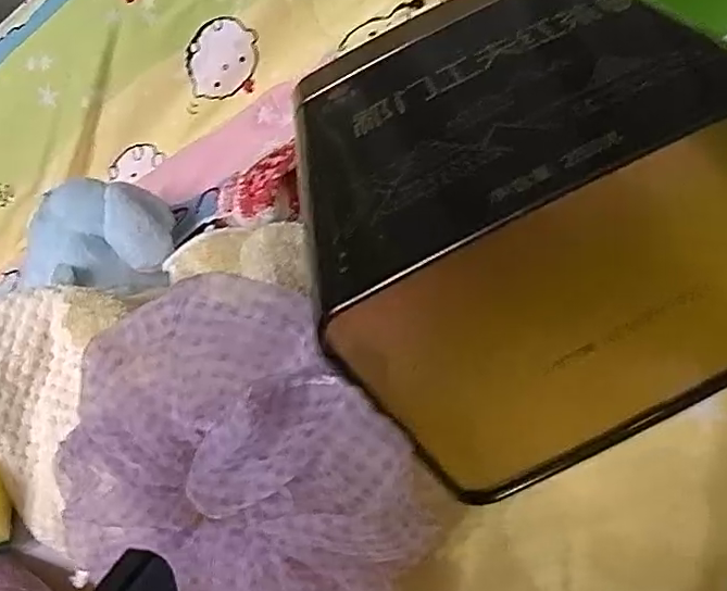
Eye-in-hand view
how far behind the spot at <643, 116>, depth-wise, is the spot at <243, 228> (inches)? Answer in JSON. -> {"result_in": 8}
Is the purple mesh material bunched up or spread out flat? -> It is bunched up into a loose, puffy bundle.
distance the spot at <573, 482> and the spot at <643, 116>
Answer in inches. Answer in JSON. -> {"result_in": 4}
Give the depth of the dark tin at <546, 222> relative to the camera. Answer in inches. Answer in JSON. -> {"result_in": 5}
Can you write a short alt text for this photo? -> A dark tin with a gold-coloured base beside a purple mesh bundle and soft toys on a colourful cartoon-print cloth.
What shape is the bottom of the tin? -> It is a rectangle with rounded corners.
